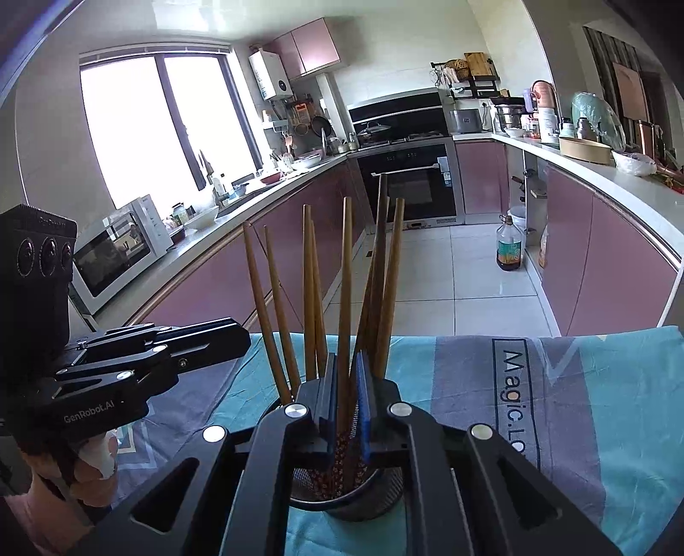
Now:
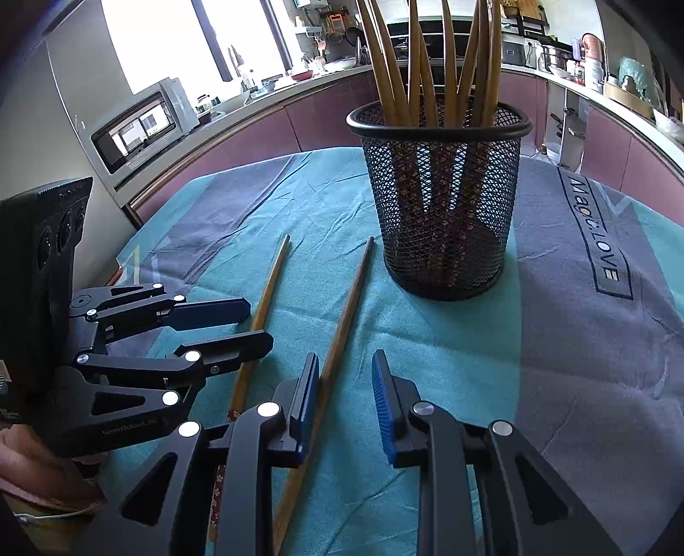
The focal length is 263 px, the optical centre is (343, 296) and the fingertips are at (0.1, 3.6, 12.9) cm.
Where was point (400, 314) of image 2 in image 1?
[320, 529]
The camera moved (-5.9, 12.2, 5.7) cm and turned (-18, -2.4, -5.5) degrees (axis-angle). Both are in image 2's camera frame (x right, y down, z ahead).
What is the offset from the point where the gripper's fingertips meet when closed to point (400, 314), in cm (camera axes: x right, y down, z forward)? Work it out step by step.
In image 1: (320, 529)
Lens distortion: too large to triangulate
Depth by eye ~ 14.5 cm
Right of the camera = (x - centre x) * depth / focal length = (400 - 343) * 14.5 / 263 = 3.1 cm
Down from the camera = (y - centre y) * depth / focal length = (314 - 296) * 14.5 / 263 = 1.0 cm
Offset = (right, down, depth) - fingertips = (3.1, 1.0, 14.5) - (0.1, 3.6, 12.9) = (3.0, -2.6, 1.6) cm
Between the fingers? no
